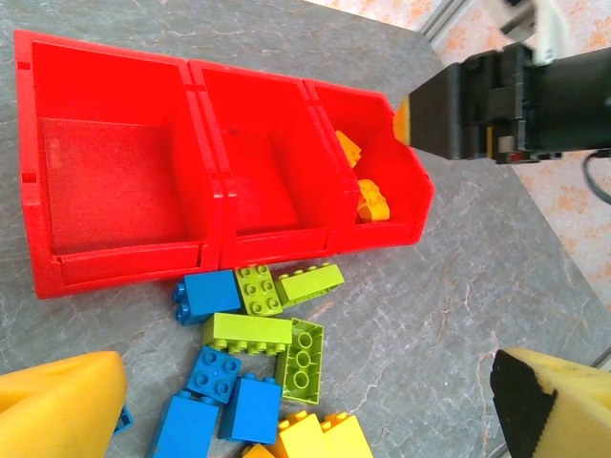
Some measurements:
Q1. Going by the picture, should the red tray located at (168, 167) be shifted right or left to make it more off-centre?
A1. left

Q2. Would a small pan to the left move the red tray located at (168, 167) closer to the edge of the picture?
A2. no

Q3. If paint floods the photo upward from the bottom, does the blue lego located at (249, 419) stay clear of it longer than the long lime brick located at (296, 288)?
A3. no

